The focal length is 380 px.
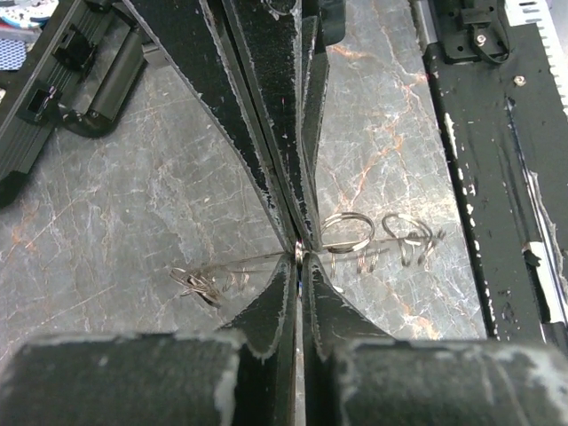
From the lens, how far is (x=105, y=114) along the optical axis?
36.3 cm

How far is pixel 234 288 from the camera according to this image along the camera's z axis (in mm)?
337

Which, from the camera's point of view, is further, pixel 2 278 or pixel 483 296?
pixel 2 278

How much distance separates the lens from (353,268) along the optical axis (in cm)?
33.3

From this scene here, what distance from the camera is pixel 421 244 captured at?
1.092ft

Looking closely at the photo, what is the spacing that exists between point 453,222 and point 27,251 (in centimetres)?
38.6

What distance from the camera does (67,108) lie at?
1.149 ft

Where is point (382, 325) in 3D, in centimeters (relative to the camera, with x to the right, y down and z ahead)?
(8.3, 9.5, 32.1)

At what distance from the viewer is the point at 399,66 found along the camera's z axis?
0.373 m

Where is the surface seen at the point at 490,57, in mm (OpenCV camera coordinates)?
(198, -150, 356)

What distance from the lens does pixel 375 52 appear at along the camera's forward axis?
14.91 inches

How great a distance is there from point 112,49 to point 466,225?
0.382 m

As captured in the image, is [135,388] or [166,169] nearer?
[135,388]

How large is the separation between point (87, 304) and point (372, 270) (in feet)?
0.825

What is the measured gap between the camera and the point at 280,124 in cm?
10.8

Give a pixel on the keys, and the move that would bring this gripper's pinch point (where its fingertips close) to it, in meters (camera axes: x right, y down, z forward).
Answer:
(205, 284), offset (-0.075, 0.043, 0.191)

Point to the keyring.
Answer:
[340,246]

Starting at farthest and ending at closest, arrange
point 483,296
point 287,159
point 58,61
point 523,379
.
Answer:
1. point 58,61
2. point 483,296
3. point 287,159
4. point 523,379

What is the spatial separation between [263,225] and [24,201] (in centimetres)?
22.7
